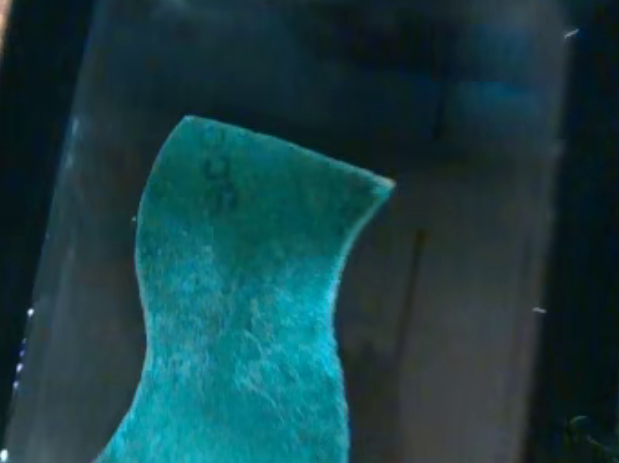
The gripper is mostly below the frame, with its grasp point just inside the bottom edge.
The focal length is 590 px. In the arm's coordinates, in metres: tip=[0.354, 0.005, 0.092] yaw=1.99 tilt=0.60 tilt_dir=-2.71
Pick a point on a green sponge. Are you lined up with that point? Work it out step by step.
Green sponge: at (223, 458)
Where the gripper would land, going straight down: (261, 387)
Gap right in the image ≈ -0.011 m
Gap up in the image ≈ -0.020 m
Image right, in the arm's axes = (cos(yaw), sin(yaw)) = (cos(1.99), sin(1.99)) = (-0.407, 0.913)
Image up, in the arm's axes = (-sin(yaw), cos(yaw)) = (-0.913, -0.407)
Move = gap right * image right + gap up * image up = -0.011 * (-0.407, 0.913) + (-0.020) * (-0.913, -0.407) = (0.023, -0.002) m
New position = tip + move = (0.354, 0.005) + (0.023, -0.002) = (0.377, 0.003) m
Length of the move = sqrt(0.023^2 + (-0.002)^2) = 0.023 m
Lined up (within 0.02 m)? 0.023 >= 0.02, so no
